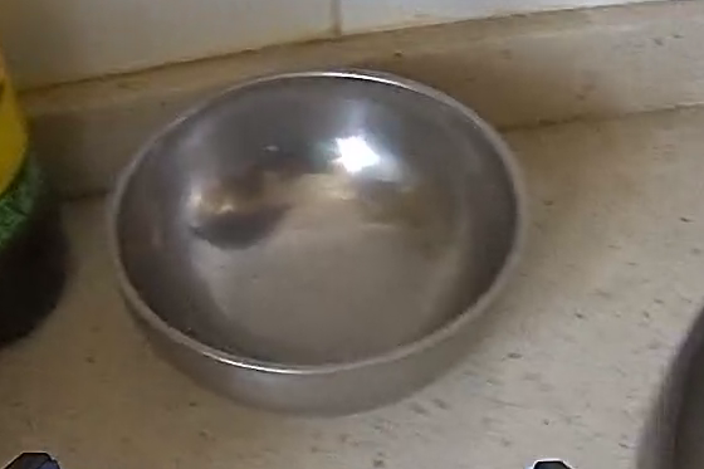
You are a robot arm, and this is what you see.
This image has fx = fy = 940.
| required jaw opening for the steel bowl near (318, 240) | 109 millimeters |
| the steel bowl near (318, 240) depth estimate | 275 millimeters |
